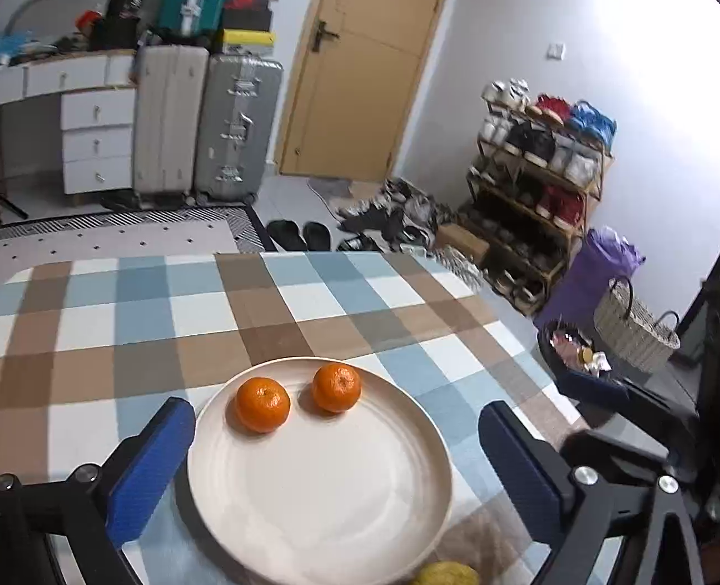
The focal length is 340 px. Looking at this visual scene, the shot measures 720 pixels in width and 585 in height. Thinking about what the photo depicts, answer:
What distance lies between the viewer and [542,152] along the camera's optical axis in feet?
4.26

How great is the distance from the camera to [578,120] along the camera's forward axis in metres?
1.13

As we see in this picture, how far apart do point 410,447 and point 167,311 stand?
0.28 metres

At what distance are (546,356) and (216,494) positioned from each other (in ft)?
2.82

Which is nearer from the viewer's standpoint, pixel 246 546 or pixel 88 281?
pixel 246 546

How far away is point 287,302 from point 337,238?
123.9 centimetres

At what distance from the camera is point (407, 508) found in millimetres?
223

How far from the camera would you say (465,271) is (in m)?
1.45

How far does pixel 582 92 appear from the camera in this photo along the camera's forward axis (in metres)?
1.29

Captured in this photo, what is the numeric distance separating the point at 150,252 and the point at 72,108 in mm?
772

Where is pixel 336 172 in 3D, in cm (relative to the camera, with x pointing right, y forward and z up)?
(-16.1, 238.0, 87.5)

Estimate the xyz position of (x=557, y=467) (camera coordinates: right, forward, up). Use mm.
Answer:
(53, 70, -45)

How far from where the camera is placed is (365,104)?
2122mm

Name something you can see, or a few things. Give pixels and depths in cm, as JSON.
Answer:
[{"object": "white plate", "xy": [323, 505], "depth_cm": 21.0}, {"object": "checkered tablecloth", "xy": [123, 342], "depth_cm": 26.7}, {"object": "shoe rack", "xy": [539, 174], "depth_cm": 145.7}]

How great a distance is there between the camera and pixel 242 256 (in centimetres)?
43.8

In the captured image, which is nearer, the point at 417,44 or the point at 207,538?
the point at 207,538

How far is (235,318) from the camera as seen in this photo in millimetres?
344

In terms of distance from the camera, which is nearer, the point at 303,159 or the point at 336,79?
the point at 336,79
